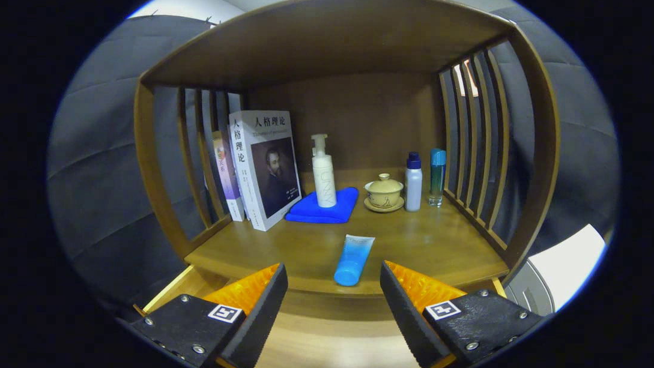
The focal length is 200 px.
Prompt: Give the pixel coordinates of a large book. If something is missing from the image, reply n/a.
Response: <265, 166>

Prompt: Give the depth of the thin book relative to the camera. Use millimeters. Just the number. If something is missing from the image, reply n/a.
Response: 379

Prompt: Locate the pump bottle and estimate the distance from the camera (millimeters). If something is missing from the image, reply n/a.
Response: <323, 172>, 404 millimetres

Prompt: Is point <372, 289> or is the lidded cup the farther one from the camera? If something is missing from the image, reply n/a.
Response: lidded cup

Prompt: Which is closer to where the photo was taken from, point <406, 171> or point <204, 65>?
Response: point <204, 65>

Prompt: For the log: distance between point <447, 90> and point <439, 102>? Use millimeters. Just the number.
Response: 46

